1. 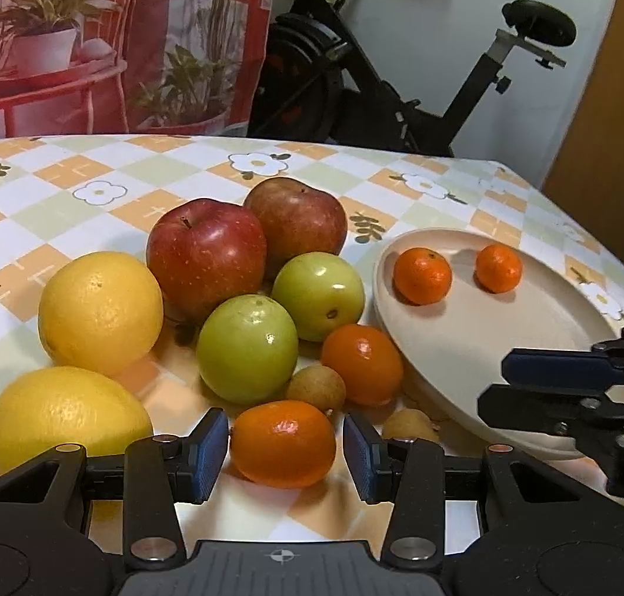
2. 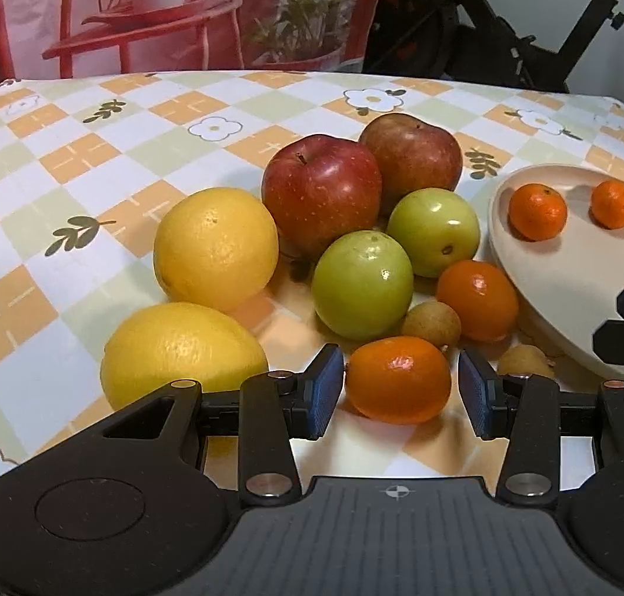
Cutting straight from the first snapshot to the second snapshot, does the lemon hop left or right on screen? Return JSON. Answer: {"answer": "right"}
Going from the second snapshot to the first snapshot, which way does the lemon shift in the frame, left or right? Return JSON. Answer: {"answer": "left"}
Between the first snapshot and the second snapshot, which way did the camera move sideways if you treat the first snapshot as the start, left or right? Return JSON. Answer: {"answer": "left"}
